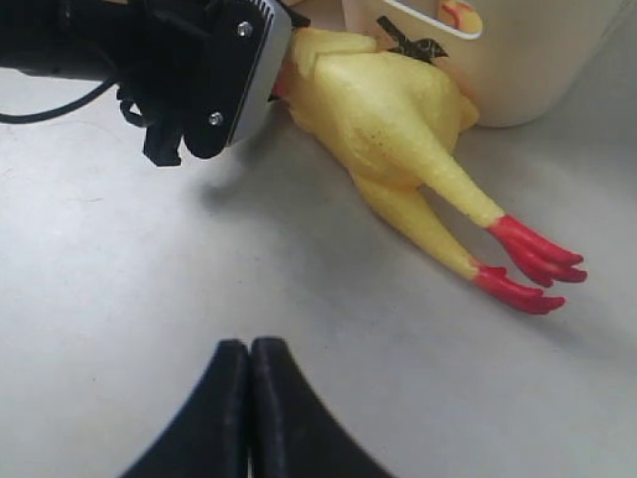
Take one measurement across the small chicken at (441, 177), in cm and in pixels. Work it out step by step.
True size ≈ 21.3 cm
Edge pixels: (309, 29), (557, 307)
Apparent size = √((557 − 309)² + (307 − 29)²) = 373 px
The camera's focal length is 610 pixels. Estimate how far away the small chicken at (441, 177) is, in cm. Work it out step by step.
Depth = focal length × true size ÷ apparent size = 610 × 21.3 ÷ 373 = 34.8 cm
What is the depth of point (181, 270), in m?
0.416
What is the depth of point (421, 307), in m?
0.373
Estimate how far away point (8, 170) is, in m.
0.481
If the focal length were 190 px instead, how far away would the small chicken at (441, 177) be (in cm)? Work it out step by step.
Depth = focal length × true size ÷ apparent size = 190 × 21.3 ÷ 373 = 10.8 cm
